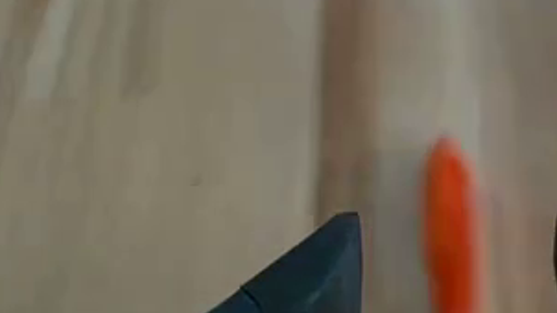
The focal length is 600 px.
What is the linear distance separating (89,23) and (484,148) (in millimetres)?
127

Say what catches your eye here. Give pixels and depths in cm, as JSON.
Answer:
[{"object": "thin orange-red pepper", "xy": [449, 266], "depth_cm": 12.9}]

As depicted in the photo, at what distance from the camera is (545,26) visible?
0.156 metres

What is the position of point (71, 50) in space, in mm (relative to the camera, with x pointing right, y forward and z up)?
(-60, 196, 32)

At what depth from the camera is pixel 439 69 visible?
0.159 meters

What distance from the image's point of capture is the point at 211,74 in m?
0.179

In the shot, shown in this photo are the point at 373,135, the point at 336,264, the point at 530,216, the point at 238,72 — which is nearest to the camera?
the point at 336,264

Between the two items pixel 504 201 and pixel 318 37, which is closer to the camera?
pixel 504 201

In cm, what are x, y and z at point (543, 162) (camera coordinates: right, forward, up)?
(6.6, 14.0, -0.2)

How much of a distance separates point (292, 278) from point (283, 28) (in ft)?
0.374

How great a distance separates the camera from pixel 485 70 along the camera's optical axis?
15.5 cm

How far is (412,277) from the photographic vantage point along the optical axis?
0.138m

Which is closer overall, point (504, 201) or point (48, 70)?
point (504, 201)

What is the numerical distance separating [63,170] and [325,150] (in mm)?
71

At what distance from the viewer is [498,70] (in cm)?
15.4

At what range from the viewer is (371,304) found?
0.137m

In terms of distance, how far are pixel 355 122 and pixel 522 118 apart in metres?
0.044

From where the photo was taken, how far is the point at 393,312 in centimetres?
13.5
